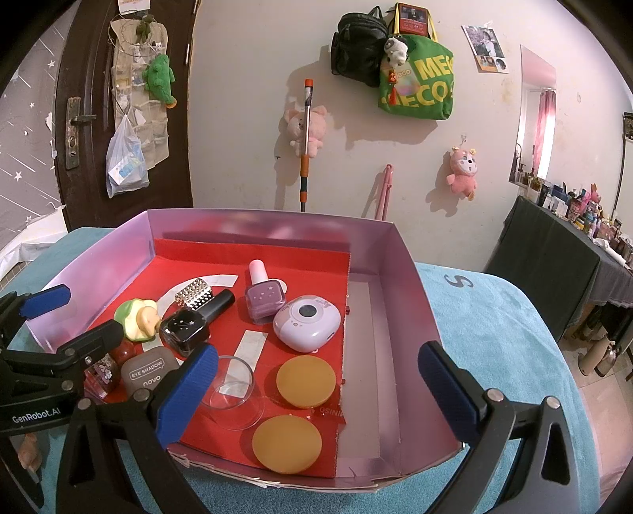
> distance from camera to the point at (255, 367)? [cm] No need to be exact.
Roughly 17 cm from the viewpoint.
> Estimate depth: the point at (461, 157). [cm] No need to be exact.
Roughly 87 cm from the viewpoint.
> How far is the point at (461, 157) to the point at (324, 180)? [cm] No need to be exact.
Best guess: 67 cm.
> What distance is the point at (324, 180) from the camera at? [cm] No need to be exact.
Maybe 112 cm.
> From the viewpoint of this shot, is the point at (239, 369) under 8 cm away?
no
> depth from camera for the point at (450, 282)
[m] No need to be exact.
It's 0.28 m away.
